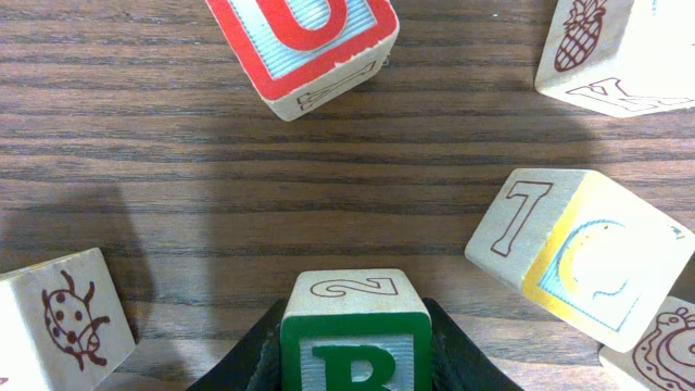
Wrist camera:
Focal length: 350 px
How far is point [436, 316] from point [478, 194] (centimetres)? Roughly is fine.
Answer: 4
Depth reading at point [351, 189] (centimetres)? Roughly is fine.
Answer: 10
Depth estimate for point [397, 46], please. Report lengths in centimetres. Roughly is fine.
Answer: 10
